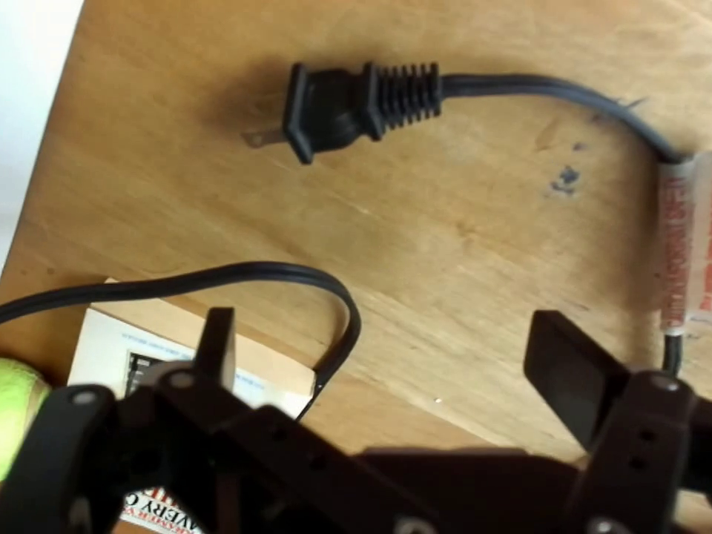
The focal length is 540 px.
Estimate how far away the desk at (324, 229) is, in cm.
20.6
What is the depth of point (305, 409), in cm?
27.0
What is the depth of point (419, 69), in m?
0.15
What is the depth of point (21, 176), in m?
0.22
